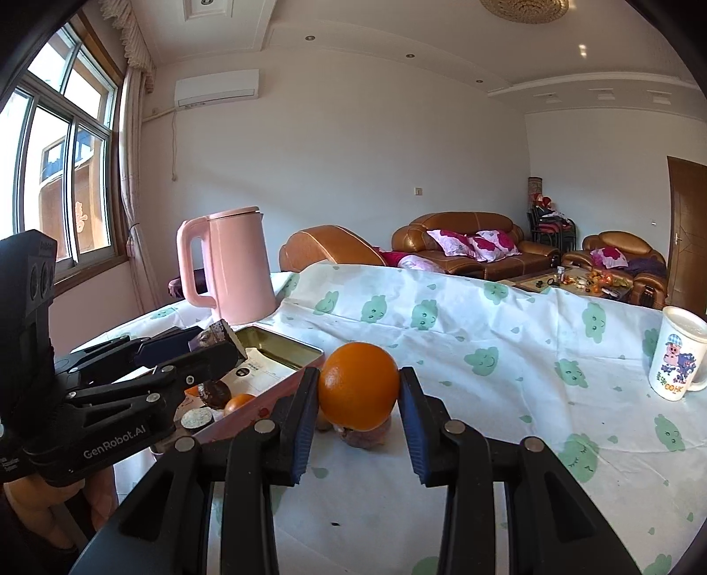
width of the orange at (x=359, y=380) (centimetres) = 3.3
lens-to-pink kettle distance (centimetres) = 47.3
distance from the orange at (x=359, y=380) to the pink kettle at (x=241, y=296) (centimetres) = 43.0
